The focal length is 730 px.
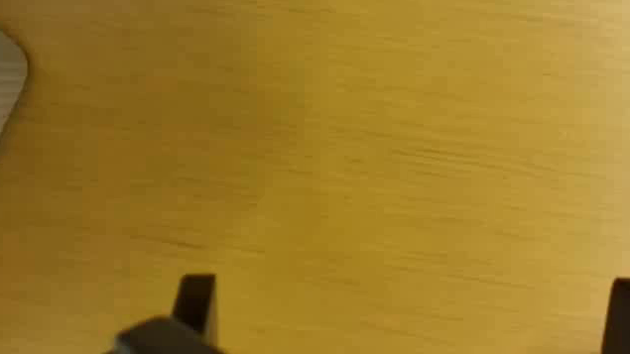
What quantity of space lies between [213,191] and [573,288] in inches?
7.23

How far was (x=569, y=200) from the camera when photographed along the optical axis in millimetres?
353

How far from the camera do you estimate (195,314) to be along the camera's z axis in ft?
0.444

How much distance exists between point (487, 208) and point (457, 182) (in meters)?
0.019

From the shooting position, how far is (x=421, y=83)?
35.1cm

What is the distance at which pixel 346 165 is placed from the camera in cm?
36.1

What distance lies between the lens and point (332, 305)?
1.222ft

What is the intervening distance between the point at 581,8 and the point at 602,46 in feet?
0.065

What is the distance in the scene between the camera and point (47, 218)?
38.1cm

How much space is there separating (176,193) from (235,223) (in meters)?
0.034

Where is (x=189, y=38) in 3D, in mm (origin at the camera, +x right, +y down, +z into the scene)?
(-63, -69, 359)

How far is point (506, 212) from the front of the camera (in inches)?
14.06

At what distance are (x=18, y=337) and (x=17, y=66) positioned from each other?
5.90 inches

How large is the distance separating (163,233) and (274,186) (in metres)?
0.064

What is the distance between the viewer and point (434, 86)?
351mm

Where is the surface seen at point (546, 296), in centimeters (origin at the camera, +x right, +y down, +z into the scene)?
(11.3, 5.9, 36.1)

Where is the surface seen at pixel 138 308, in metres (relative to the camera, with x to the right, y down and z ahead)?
(-0.095, 0.071, 0.383)

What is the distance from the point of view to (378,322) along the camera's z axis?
0.371 metres
